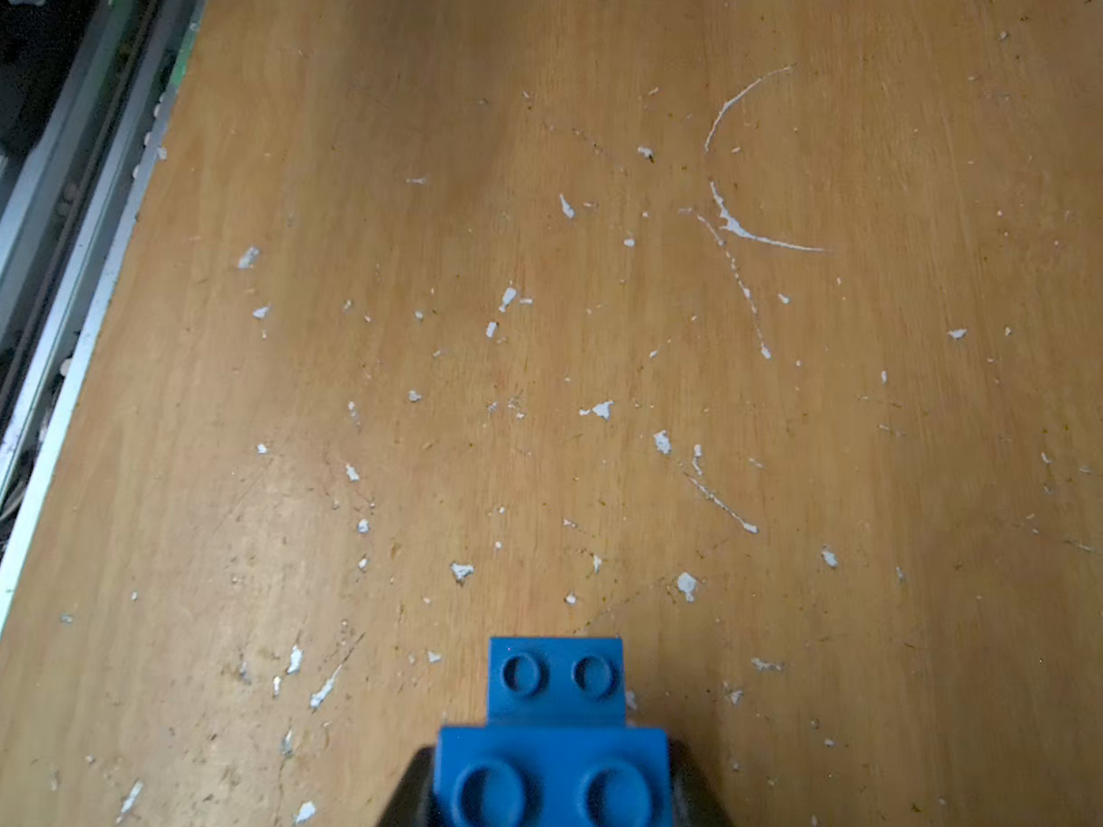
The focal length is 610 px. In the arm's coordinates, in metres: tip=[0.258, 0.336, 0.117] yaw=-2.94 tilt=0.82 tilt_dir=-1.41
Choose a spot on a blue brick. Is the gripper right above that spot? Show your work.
Blue brick: pixel (553, 675)
Spot straight below the gripper: (535, 778)
Error right in the picture ≈ 0.005 m
Error up in the picture ≈ 0.014 m
Picture right, in the arm's axes = (cos(yaw), sin(yaw)) = (cos(-2.94), sin(-2.94)) = (-0.980, -0.200)
Picture up, in the arm's axes = (-sin(yaw), cos(yaw)) = (0.200, -0.980)
Move = error right * picture right + error up * picture up = 0.005 * (-0.980, -0.200) + 0.014 * (0.200, -0.980) = (-0.002, -0.015) m
Goal = tip + move = (0.258, 0.336) + (-0.002, -0.015) = (0.256, 0.321) m
Distance to move = sqrt((-0.002)^2 + (-0.015)^2) = 0.015 m
Lined up (within 0.02 m)? 0.015 < 0.02, so yes
